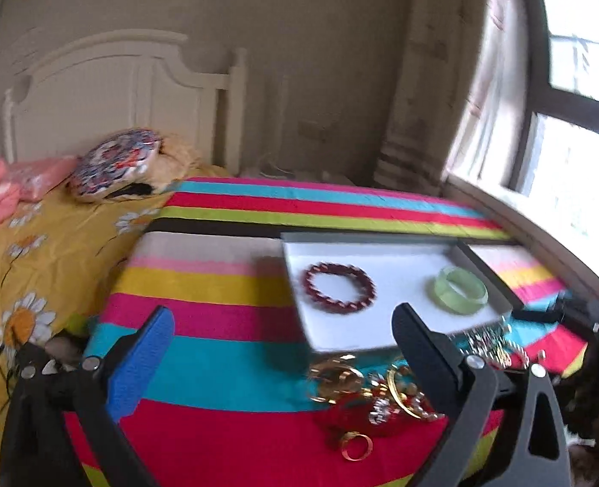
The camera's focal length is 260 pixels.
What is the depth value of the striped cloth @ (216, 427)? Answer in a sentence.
The scene depth at the striped cloth @ (216, 427) is 0.143 m.
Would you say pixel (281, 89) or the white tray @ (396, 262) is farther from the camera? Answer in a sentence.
In this photo, of pixel (281, 89) and the white tray @ (396, 262), the more distant one is pixel (281, 89).
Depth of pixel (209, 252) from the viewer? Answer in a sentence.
The z-distance from the camera to pixel (209, 252) is 0.321 m.
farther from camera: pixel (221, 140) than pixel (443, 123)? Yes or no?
Yes.
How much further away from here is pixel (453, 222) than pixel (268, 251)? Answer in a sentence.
The range offset of pixel (453, 222) beyond pixel (268, 251) is 0.206 m.
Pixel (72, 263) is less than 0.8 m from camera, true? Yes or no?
Yes.
